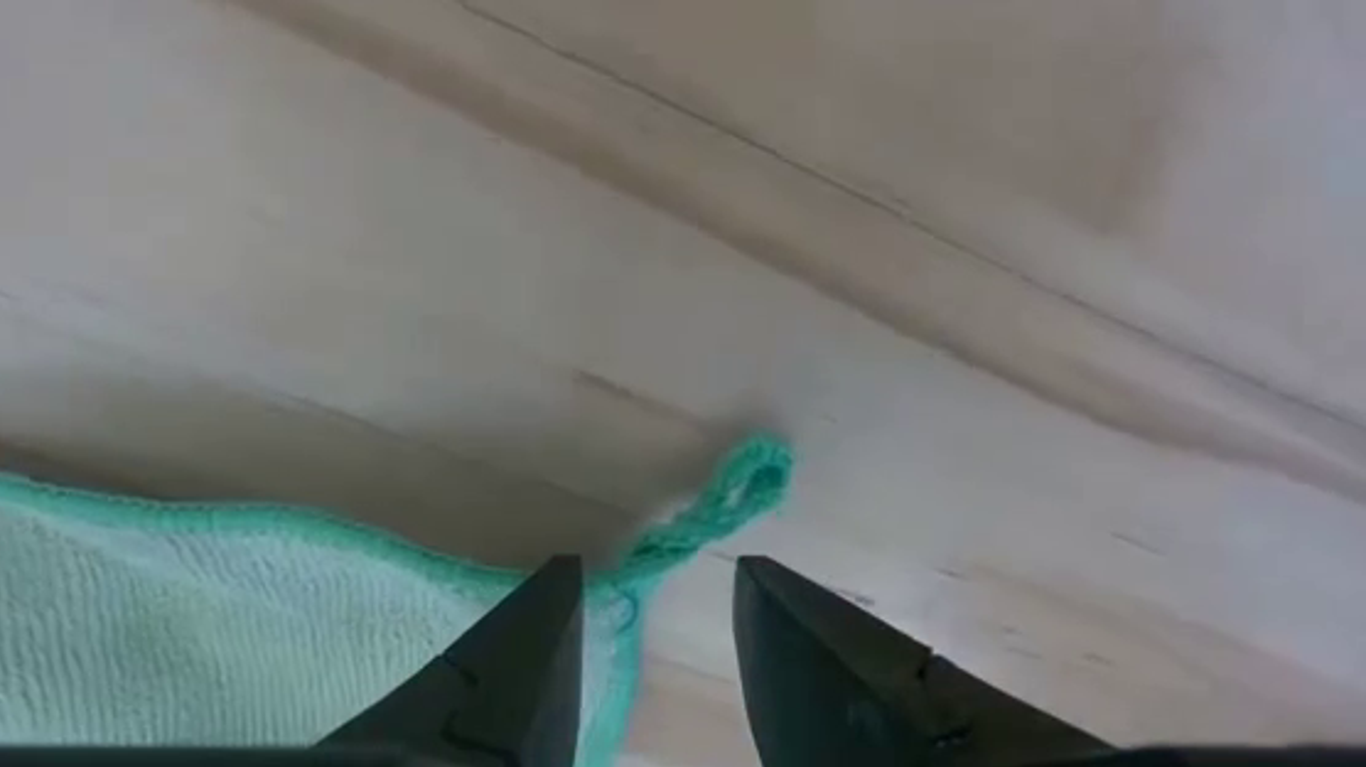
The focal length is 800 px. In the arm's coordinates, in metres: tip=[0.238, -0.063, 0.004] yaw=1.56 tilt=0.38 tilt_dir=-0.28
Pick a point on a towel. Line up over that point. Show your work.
Towel: pixel (30, 613)
Spot straight below the gripper: (664, 495)
Gap right in the picture ≈ -0.105 m
Gap up in the picture ≈ -0.023 m
Picture right, in the arm's axes = (cos(yaw), sin(yaw)) = (cos(1.56), sin(1.56)) = (0.011, 1.000)
Picture up, in the arm's axes = (-sin(yaw), cos(yaw)) = (-1.000, 0.011)
Move = gap right * picture right + gap up * picture up = -0.105 * (0.011, 1.000) + (-0.023) * (-1.000, 0.011) = (0.022, -0.105) m
Target = tip + move = (0.238, -0.063) + (0.022, -0.105) = (0.260, -0.168) m
Distance to move = sqrt(0.022^2 + (-0.105)^2) = 0.107 m
Lined up to begin with (within 0.02 m)? 0.107 >= 0.02, so no
